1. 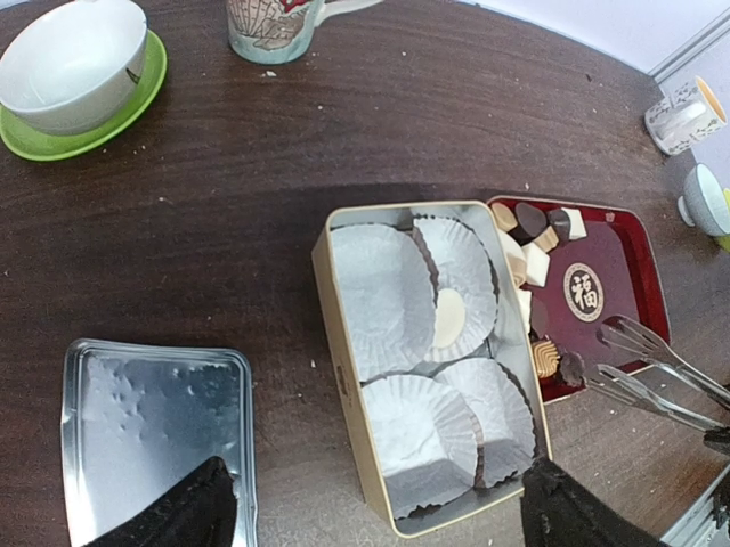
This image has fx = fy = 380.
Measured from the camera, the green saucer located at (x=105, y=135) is 21.1 centimetres away.
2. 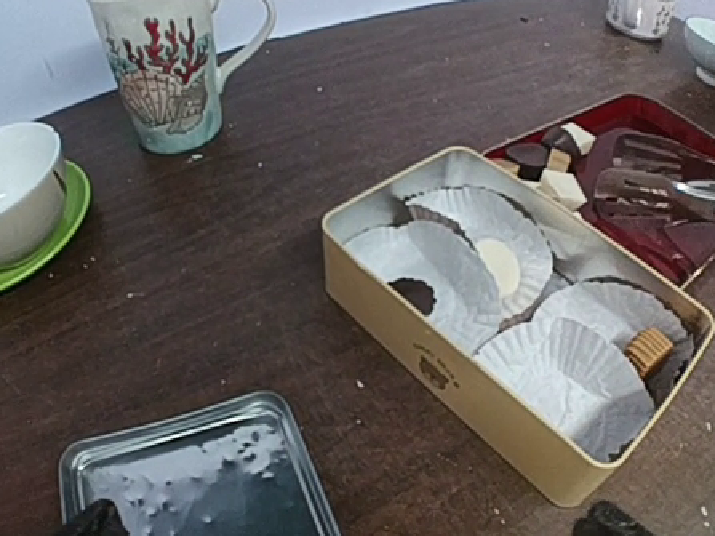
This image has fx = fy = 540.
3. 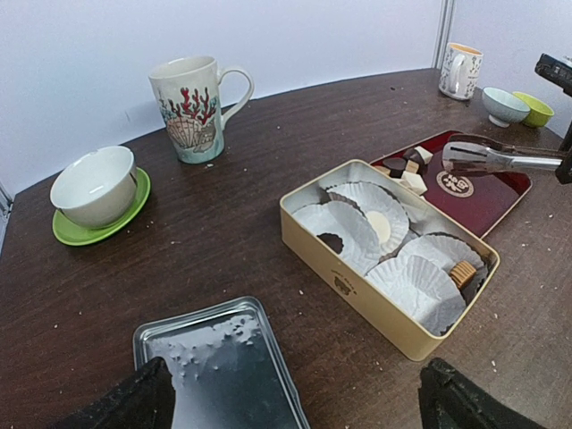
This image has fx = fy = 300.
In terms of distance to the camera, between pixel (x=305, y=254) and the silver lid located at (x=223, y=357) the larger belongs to pixel (x=305, y=254).
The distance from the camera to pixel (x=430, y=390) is 8.4 centimetres.
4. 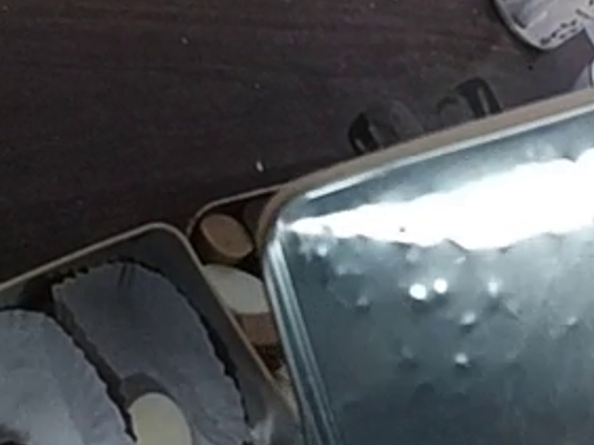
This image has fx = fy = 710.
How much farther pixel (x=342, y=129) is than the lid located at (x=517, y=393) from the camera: 26.4 centimetres.
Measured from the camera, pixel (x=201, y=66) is 37.5 centimetres away.
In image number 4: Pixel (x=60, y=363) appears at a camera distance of 24.5 centimetres.
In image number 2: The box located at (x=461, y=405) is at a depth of 25.0 centimetres.
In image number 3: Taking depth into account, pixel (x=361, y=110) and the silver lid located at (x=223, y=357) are 47.4 centimetres apart.
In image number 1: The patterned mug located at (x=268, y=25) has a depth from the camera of 24.0 centimetres.
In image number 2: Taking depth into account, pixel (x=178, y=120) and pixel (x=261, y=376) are 22.3 centimetres apart.
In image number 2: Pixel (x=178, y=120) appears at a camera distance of 38.9 centimetres.
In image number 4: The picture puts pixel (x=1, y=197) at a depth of 28.0 centimetres.
